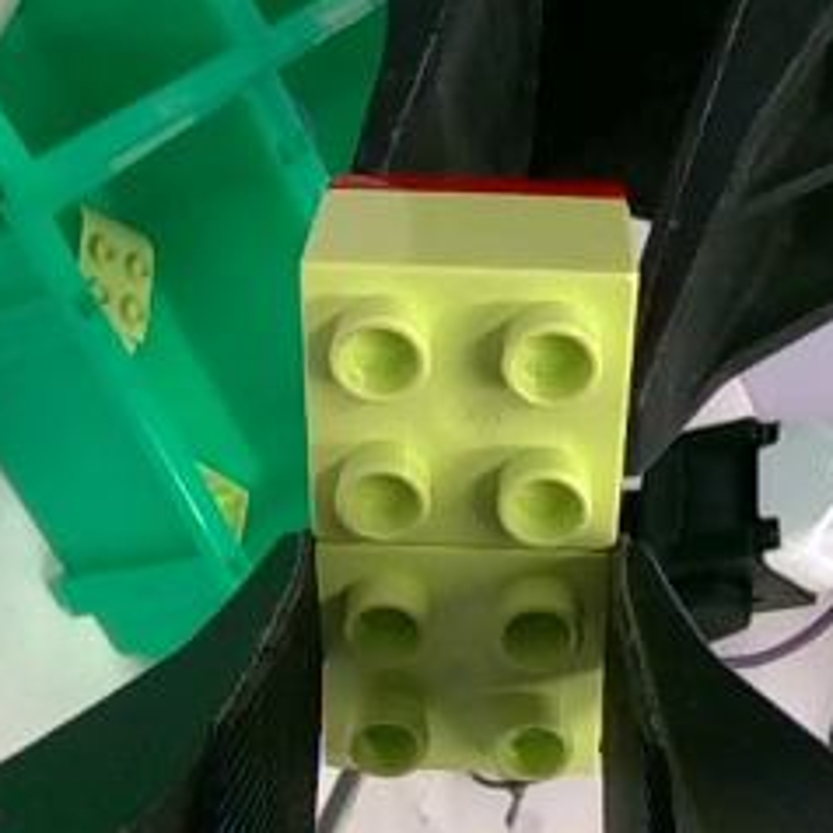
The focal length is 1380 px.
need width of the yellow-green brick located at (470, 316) The span of the yellow-green brick located at (470, 316) from edge to edge is 3.0 cm.
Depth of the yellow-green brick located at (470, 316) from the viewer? The range from the camera to the yellow-green brick located at (470, 316) is 12.4 cm.
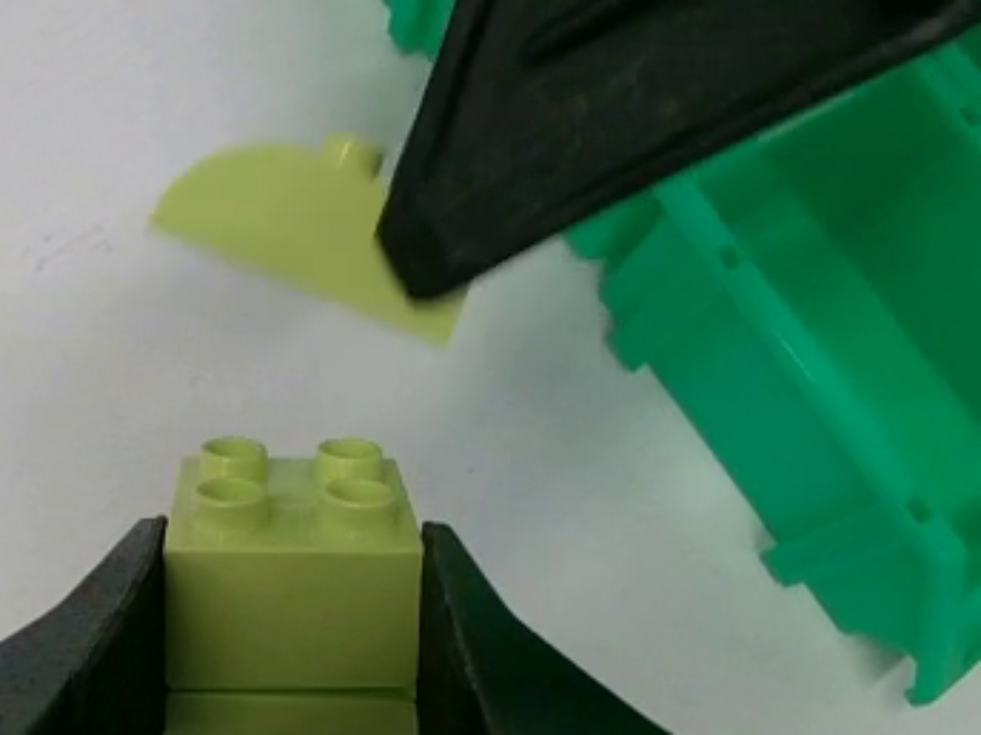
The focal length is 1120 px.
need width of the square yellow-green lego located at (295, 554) The span of the square yellow-green lego located at (295, 554) from edge to edge is 3.0 cm.
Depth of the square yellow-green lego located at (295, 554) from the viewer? The range from the camera to the square yellow-green lego located at (295, 554) is 13.1 cm.
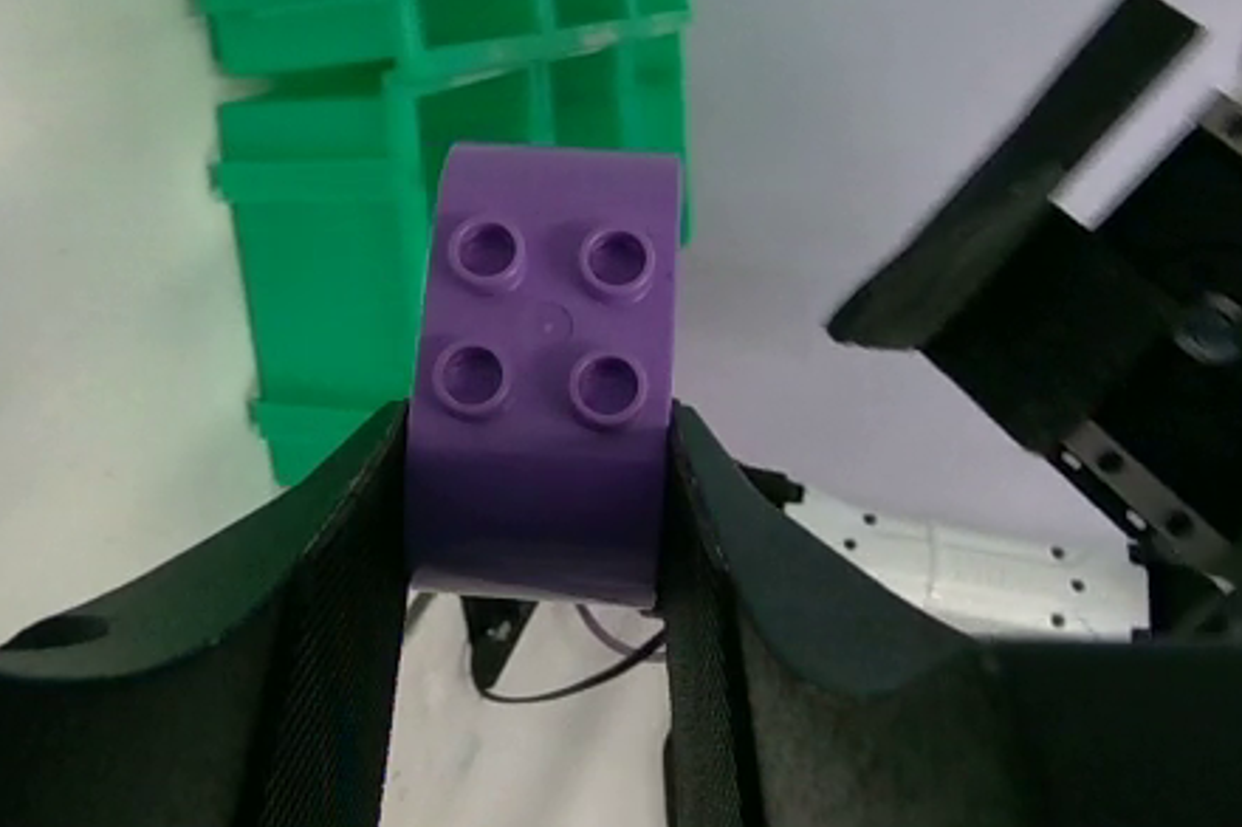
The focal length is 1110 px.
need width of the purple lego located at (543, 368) The span of the purple lego located at (543, 368) from edge to edge is 3.1 cm.
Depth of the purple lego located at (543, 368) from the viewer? The range from the camera to the purple lego located at (543, 368) is 13.1 cm.
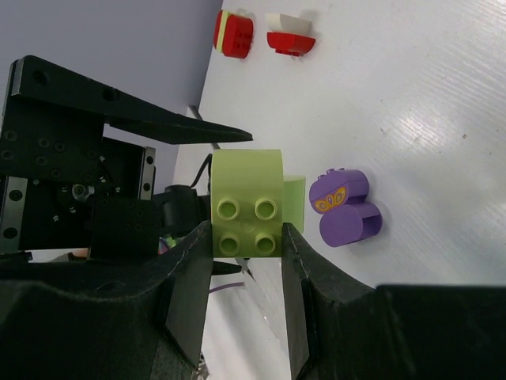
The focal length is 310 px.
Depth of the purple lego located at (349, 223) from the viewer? The range from the camera to the purple lego located at (349, 223) is 31.5 cm.
